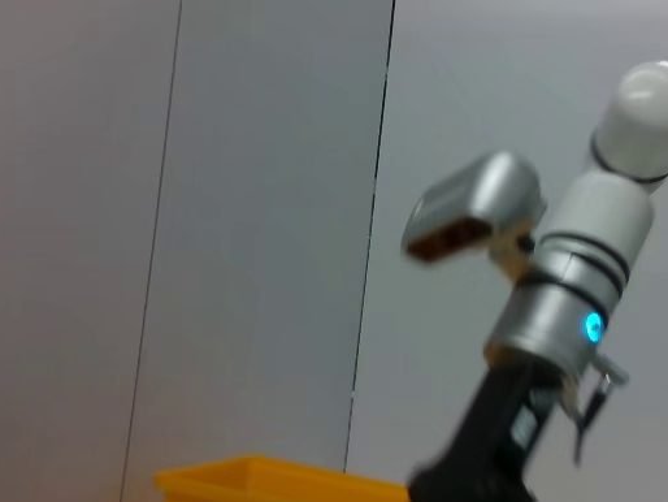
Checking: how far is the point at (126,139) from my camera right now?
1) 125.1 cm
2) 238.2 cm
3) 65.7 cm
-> 3)
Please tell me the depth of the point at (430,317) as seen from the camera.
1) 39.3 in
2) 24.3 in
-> 1)
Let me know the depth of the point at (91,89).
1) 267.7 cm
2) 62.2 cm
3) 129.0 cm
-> 2)
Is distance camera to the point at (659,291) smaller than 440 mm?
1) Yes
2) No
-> 2)
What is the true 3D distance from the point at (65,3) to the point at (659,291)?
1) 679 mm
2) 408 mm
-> 1)
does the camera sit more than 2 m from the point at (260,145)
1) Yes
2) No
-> 2)
